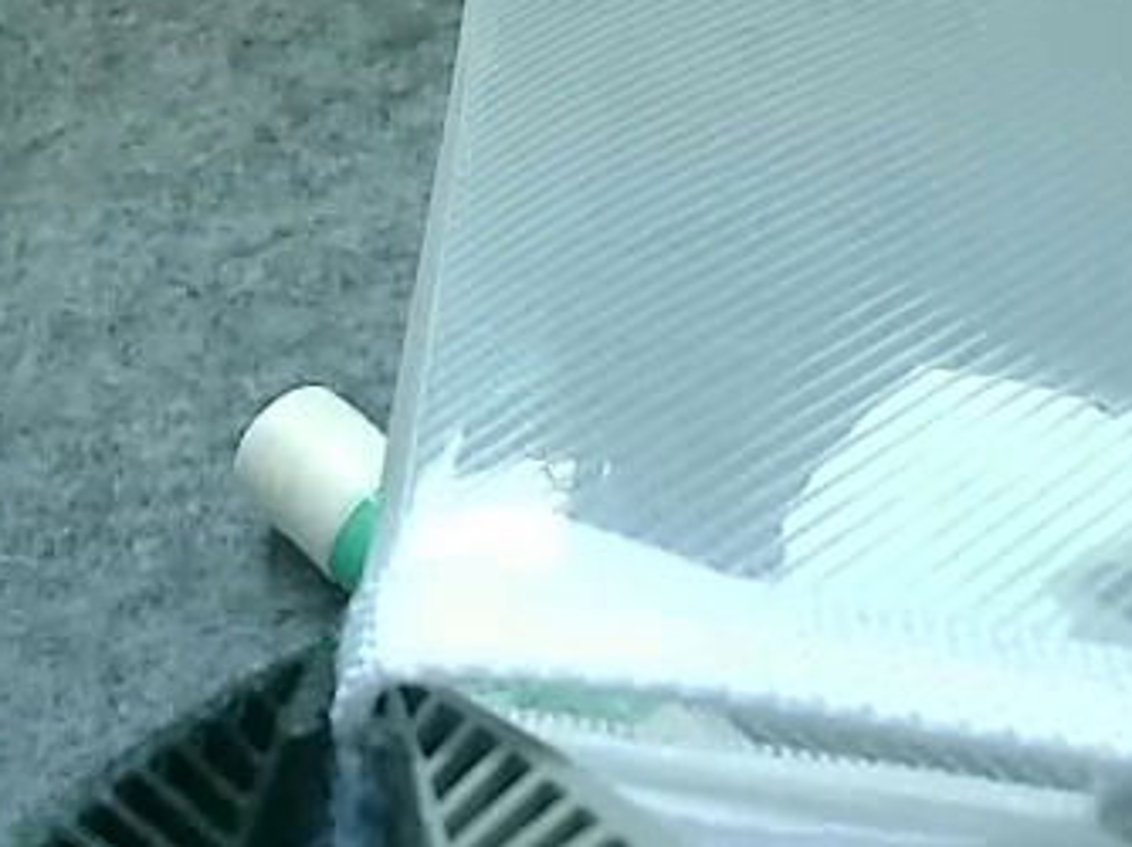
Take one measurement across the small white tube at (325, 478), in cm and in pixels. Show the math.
Actual size ≈ 1.9 cm
Edges: (279, 531), (374, 425)
Size in the image = sqrt((374 - 279)^2 + (531 - 425)^2) = 142 px
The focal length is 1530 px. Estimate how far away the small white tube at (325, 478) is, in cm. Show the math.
Distance from the camera = focal length * actual size / size in the image = 1530 * 1.9 / 142 = 20.5 cm
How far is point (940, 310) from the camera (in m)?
0.200
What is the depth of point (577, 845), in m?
0.103
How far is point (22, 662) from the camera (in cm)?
22.2
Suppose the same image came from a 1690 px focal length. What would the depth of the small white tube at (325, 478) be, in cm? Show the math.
Distance from the camera = focal length * actual size / size in the image = 1690 * 1.9 / 142 = 22.6 cm
